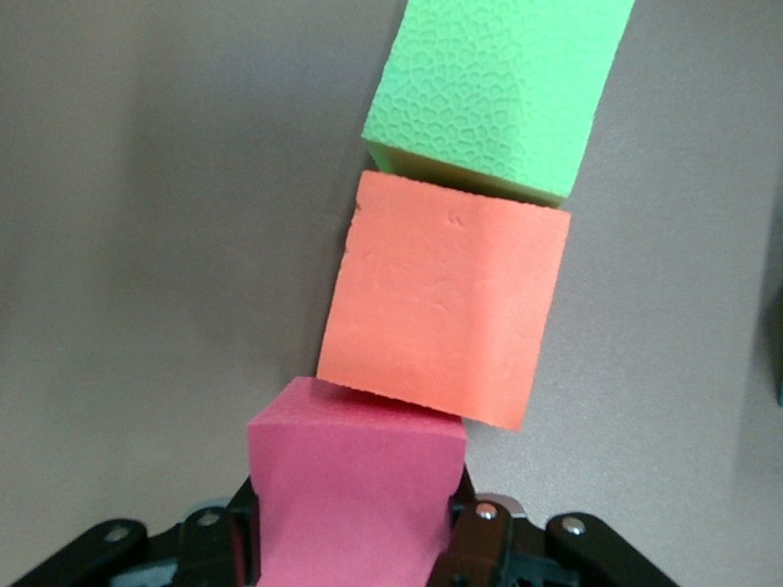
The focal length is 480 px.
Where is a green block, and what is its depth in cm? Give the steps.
Pixel: (502, 87)
Endpoints: (391, 47), (593, 114)
Size in pixels = sqrt((593 - 391)^2 + (114 - 47)^2) = 213 px
True size: about 5.9 cm
Distance = focal length * true size / size in pixels = 480 * 5.9 / 213 = 13.3 cm
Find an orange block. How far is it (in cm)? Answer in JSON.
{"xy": [445, 313], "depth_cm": 13.0}
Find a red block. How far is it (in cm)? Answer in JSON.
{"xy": [355, 502], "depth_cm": 12.1}
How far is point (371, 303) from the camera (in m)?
0.13
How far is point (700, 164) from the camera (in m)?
0.18
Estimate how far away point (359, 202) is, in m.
0.13
